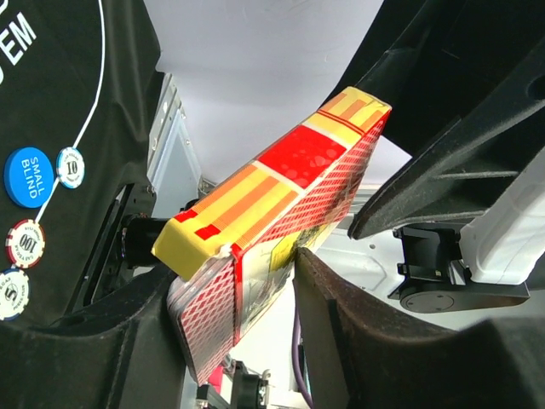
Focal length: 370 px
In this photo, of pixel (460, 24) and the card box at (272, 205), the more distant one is pixel (460, 24).
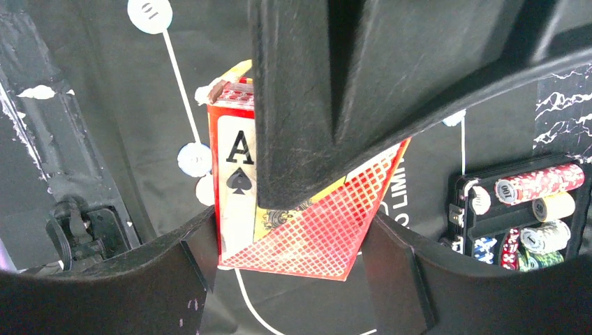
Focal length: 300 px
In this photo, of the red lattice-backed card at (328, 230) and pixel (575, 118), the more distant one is pixel (575, 118).
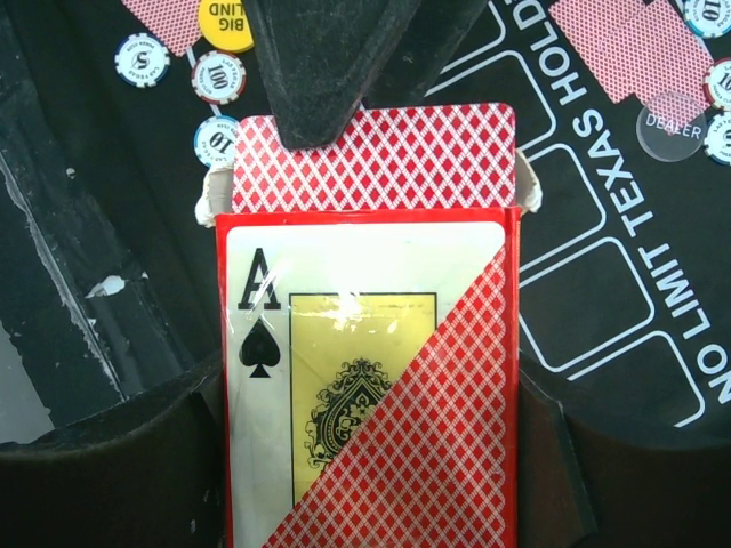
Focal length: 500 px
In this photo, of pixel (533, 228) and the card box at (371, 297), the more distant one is pixel (533, 228).
